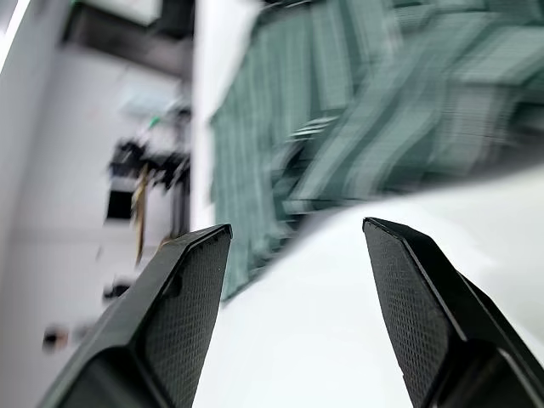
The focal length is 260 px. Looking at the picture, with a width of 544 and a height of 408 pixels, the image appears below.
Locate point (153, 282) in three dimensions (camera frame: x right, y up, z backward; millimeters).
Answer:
(-29, -15, -59)

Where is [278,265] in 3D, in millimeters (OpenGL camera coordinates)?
(-2, -53, -275)

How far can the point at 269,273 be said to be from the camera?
287 mm

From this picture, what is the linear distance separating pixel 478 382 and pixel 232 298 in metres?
0.336

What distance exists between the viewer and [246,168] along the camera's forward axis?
1.137 feet

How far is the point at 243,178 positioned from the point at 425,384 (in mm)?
318

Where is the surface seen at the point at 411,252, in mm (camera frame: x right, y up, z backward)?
(33, -9, -66)

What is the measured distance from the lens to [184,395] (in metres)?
0.062

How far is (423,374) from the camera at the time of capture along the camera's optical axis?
6.0 cm

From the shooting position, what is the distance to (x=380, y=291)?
89 mm

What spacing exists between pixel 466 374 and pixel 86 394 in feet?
0.234

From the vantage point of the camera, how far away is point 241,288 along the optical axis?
0.338m

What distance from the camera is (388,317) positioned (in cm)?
8.1

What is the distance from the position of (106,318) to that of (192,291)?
0.019 meters

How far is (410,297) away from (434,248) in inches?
0.56

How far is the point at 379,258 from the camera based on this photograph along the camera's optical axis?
3.41 inches

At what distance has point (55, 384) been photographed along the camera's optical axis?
0.041 metres
